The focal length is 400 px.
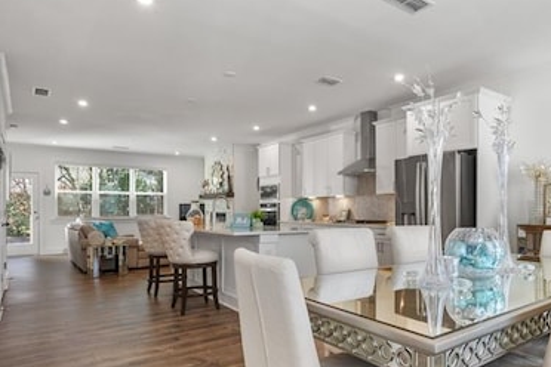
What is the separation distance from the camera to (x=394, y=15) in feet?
10.3

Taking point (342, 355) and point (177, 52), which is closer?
point (342, 355)

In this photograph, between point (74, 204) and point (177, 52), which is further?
point (74, 204)

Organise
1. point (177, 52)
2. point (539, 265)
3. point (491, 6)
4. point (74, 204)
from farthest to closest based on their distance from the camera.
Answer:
point (74, 204) > point (177, 52) > point (491, 6) > point (539, 265)

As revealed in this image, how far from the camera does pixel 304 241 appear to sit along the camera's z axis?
4.71m

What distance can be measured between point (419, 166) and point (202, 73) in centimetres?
275

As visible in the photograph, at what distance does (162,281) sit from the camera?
17.9 ft

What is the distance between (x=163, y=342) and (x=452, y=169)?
3.35 meters

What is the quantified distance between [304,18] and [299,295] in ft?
8.98

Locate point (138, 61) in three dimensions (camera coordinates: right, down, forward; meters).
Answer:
(-1.37, -1.25, 4.45)

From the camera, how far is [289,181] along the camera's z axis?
26.2ft

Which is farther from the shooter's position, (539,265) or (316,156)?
(316,156)

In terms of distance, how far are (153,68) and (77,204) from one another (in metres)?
7.93

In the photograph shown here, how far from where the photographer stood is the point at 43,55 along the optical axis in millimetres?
4410

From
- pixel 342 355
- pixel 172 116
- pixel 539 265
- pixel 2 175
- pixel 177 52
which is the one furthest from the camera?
pixel 172 116

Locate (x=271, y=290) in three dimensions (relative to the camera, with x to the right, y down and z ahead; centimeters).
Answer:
(0, 32, 115)

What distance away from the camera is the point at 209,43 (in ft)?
12.8

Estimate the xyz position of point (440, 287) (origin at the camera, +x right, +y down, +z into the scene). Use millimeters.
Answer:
(742, 467, 1650)

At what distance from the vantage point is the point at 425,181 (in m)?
4.58

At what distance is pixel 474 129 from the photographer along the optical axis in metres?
4.09

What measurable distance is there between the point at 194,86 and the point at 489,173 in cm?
372

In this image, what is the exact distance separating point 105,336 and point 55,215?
8.48 metres

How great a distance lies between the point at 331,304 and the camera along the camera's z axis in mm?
1494
